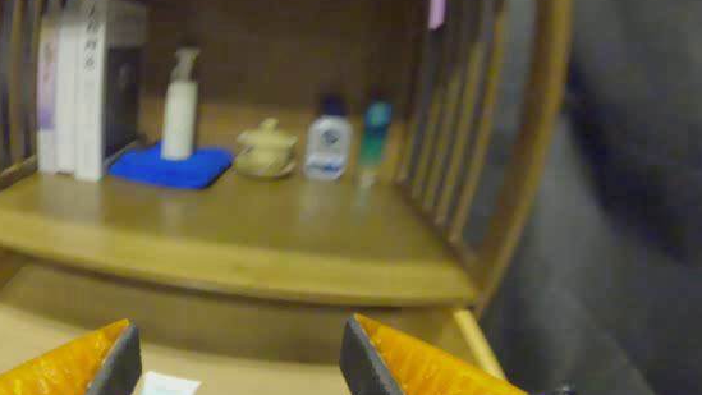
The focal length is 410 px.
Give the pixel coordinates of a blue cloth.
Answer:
[171, 166]

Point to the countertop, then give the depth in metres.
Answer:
(238, 238), 0.400 metres

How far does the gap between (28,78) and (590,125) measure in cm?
98.5

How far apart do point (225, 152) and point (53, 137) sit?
0.26m

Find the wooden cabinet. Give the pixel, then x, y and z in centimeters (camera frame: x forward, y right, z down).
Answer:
[238,78], at (57.2, -16.2, -20.3)

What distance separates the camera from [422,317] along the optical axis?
16.35 inches

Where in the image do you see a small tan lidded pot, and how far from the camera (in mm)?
(265, 150), 565 mm

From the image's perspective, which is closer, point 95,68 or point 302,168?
point 95,68

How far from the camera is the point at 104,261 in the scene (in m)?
0.30

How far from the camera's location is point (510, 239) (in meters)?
0.34

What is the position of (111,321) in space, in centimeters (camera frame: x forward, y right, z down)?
(36.9, -24.5, 16.2)

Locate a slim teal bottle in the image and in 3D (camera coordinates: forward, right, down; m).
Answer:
[374, 136], at (0.604, 0.036, -0.102)

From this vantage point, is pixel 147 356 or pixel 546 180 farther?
pixel 546 180

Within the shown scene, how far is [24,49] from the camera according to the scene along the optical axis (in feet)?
1.23

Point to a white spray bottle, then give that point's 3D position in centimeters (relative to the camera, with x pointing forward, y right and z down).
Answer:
[180, 105], at (53.5, -23.8, -15.0)

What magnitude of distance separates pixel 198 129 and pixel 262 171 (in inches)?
5.38

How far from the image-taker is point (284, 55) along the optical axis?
0.57 m

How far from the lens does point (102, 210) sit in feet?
1.27

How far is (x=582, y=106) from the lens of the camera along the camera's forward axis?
2.443 ft

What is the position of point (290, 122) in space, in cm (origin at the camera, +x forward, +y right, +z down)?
(61.2, -8.9, -13.1)

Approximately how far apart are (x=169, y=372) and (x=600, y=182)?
81.6 cm

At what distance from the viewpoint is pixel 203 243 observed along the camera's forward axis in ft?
1.23

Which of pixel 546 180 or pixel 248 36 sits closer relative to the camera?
pixel 248 36
